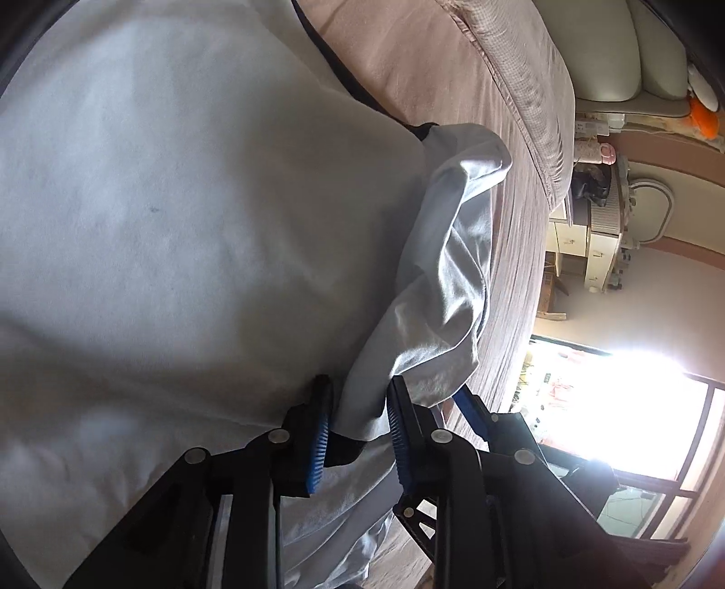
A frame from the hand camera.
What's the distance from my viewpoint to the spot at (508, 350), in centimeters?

Approx. 37.9 cm

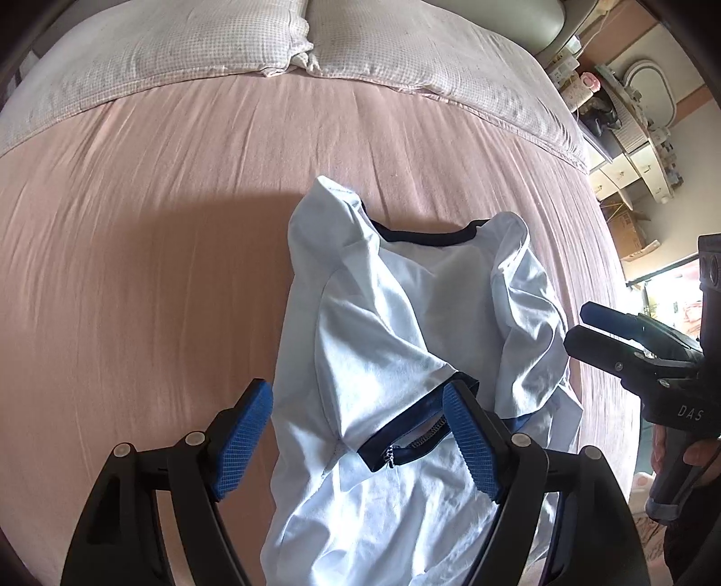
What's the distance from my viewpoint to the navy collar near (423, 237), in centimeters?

Approx. 23.2 cm

